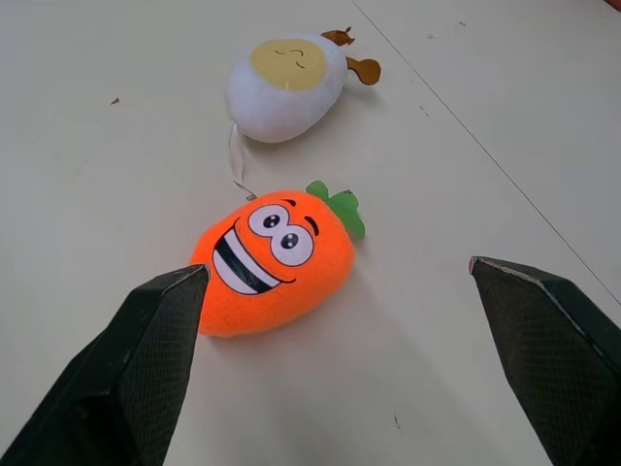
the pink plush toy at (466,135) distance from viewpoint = not visible
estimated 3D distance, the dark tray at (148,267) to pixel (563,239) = not in frame
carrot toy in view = 1
